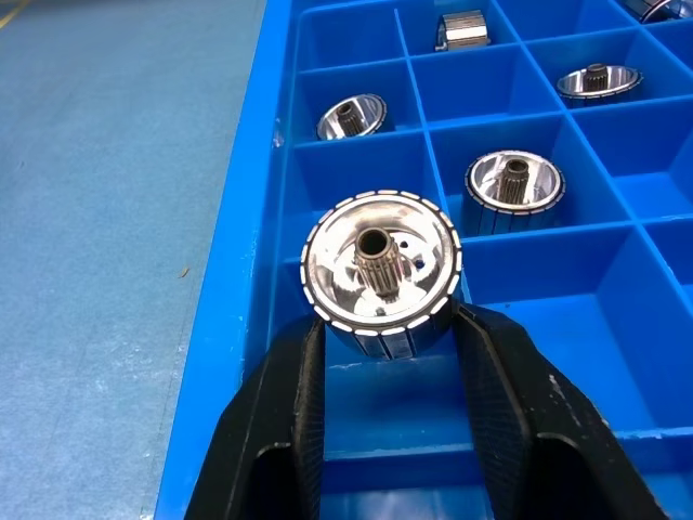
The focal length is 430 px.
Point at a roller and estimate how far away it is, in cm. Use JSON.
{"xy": [381, 272], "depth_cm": 9.7}
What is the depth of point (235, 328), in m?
0.092
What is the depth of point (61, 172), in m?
0.228
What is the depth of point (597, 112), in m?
0.153
